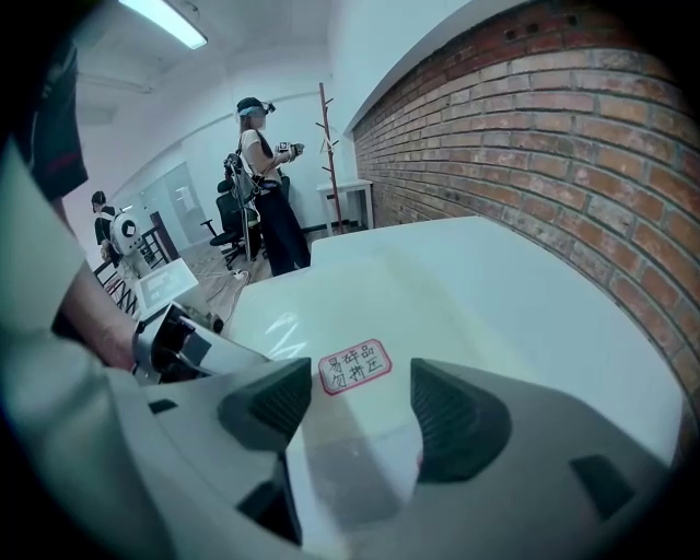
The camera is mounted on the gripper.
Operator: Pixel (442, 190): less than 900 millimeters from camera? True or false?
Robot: True.
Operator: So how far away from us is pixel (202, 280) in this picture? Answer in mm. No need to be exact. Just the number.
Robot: 1810
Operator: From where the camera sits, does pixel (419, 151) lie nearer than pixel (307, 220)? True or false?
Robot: True.
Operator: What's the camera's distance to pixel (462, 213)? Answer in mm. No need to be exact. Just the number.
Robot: 595
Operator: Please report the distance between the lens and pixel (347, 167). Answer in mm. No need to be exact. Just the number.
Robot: 2166
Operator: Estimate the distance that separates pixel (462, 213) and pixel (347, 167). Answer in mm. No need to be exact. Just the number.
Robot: 2149
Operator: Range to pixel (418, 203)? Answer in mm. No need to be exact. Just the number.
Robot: 909
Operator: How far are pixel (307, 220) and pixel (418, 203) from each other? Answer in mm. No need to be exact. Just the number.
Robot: 2063
